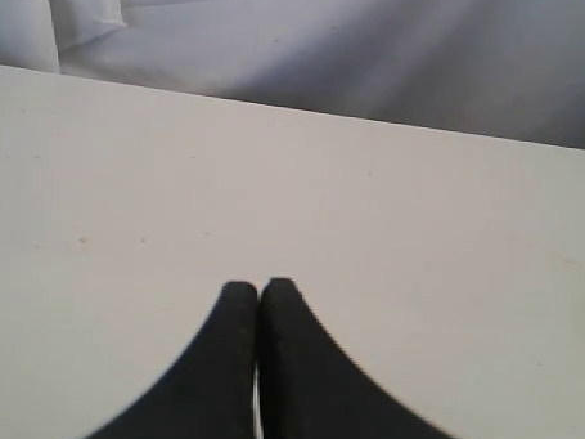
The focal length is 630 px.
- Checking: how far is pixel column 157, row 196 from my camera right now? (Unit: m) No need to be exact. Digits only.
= 0.51
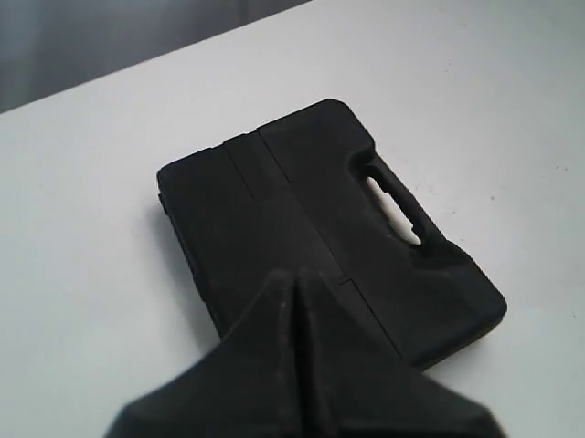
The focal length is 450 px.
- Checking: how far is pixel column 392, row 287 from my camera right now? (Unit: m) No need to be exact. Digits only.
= 0.36
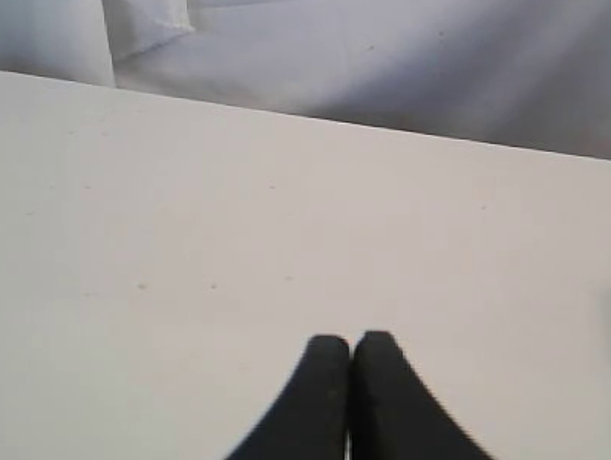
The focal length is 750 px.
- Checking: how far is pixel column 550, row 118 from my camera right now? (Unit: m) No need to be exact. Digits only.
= 0.84
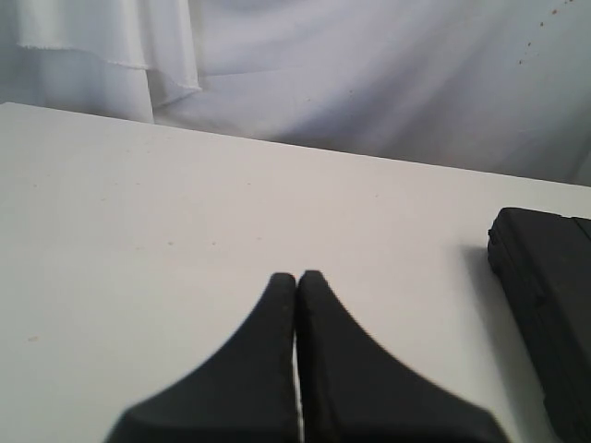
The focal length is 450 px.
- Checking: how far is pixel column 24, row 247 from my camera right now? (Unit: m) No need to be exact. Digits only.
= 0.43
